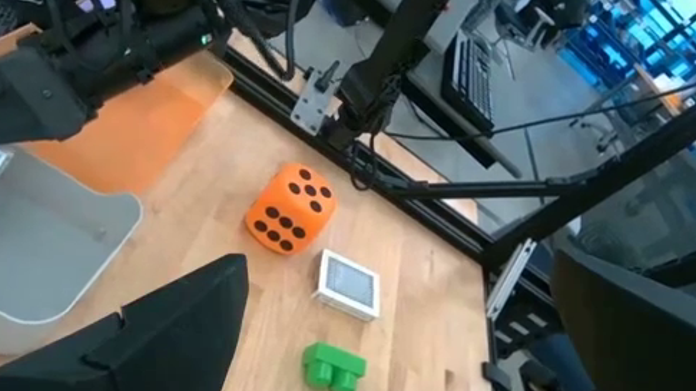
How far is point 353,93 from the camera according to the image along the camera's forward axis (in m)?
0.701

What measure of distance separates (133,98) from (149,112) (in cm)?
2.6

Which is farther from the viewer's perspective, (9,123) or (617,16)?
(617,16)

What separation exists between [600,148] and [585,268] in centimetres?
558.3

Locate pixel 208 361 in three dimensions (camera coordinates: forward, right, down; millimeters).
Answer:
(87, -26, 31)

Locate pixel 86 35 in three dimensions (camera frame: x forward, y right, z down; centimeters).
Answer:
(32.4, -18.4, -11.3)

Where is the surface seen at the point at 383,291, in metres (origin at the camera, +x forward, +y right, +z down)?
(0.650, 0.049, 0.133)

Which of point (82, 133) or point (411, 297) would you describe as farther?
point (411, 297)

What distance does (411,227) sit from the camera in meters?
0.786

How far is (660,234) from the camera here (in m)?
1.578

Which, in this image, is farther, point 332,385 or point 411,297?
point 411,297

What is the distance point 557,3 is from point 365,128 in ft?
13.762

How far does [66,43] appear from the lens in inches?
12.38

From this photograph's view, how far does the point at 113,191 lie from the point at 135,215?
0.351 feet

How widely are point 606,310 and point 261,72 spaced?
2.350 ft

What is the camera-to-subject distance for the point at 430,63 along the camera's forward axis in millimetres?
1090

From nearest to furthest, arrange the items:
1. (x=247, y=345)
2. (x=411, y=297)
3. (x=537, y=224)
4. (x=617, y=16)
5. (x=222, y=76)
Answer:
(x=247, y=345) → (x=222, y=76) → (x=411, y=297) → (x=537, y=224) → (x=617, y=16)

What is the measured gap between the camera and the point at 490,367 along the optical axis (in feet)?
2.238

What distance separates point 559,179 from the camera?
2.386 ft

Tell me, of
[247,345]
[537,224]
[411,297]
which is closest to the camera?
[247,345]

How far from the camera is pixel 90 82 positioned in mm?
330

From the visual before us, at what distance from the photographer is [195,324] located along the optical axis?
0.268ft

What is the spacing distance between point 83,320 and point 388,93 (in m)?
0.484
